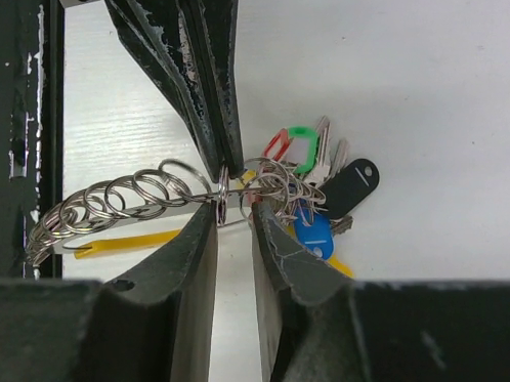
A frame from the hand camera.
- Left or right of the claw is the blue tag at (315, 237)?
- Should be right.
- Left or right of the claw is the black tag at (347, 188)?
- Should be right.
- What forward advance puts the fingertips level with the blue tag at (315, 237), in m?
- Roughly 0.029 meters.
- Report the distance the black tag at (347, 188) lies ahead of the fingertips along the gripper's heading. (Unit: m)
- Looks like 0.059 meters.
